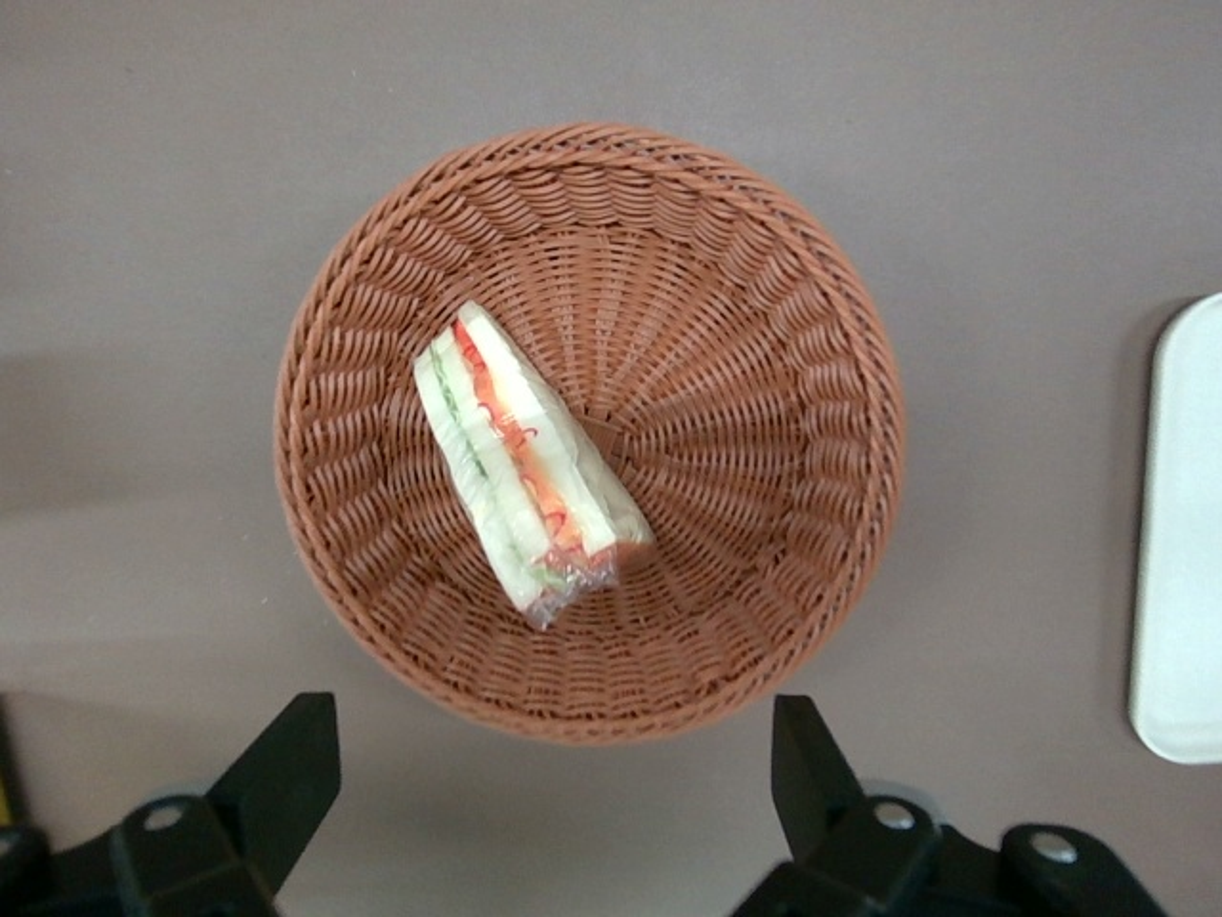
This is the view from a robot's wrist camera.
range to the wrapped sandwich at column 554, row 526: 11.1 inches
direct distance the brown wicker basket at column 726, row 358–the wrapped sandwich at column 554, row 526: 5.6 inches
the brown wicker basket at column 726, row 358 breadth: 11.4 inches
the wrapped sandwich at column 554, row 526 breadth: 2.2 inches
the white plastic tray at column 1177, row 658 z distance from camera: 16.4 inches
